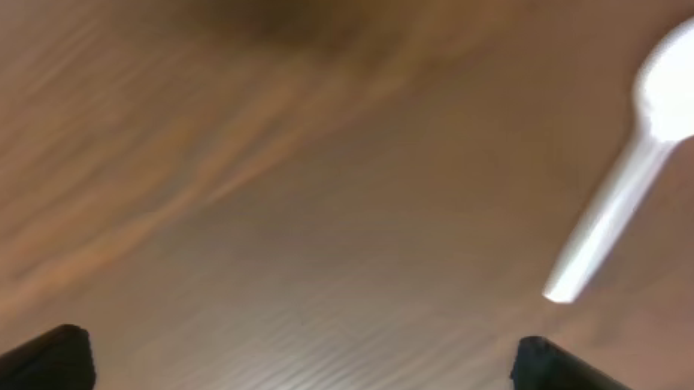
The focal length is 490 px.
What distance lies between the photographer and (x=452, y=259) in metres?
0.276

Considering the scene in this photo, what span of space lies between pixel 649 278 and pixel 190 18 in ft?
0.965

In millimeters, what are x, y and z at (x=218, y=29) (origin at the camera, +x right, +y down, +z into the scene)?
(-74, -96, 273)

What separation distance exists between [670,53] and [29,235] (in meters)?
0.377

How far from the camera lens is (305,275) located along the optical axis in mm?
274

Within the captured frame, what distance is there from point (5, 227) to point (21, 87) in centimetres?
8.5

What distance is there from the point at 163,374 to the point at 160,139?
0.136 meters

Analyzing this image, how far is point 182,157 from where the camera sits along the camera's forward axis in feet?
0.893

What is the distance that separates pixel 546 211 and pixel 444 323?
3.29 inches

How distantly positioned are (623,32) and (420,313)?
19.0 centimetres

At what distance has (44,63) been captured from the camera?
0.887ft

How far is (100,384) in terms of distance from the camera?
0.270 metres

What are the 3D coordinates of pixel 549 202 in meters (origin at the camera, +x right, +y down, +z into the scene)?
(0.110, 0.004, 0.277)

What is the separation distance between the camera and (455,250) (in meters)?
0.276

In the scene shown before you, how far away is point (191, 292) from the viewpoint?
272mm

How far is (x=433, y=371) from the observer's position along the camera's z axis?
27.5 centimetres

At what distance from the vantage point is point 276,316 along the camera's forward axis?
27.3 centimetres

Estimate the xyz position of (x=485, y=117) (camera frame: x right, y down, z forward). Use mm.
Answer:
(76, -43, 277)
